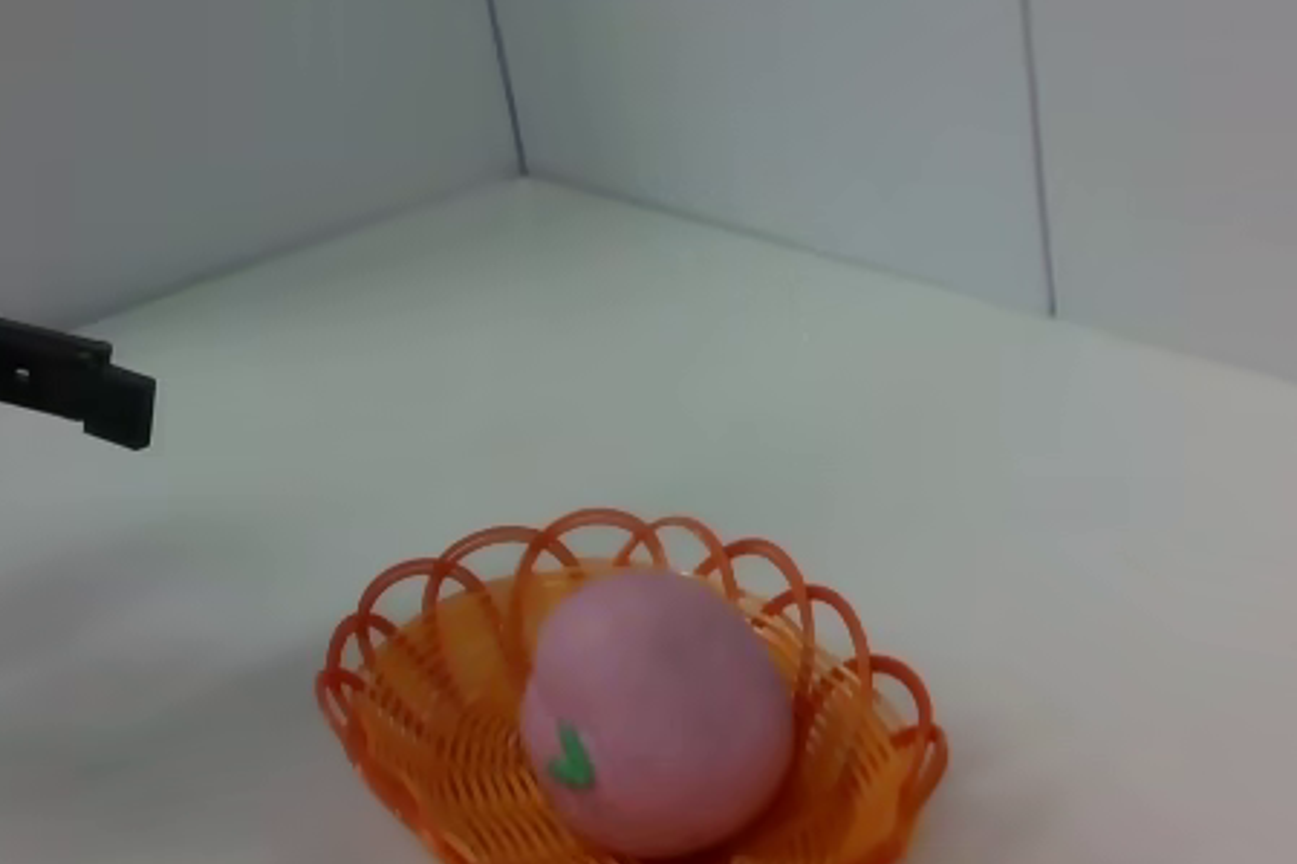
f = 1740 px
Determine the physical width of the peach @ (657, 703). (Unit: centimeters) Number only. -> 6.2
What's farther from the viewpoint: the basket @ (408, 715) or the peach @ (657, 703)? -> basket
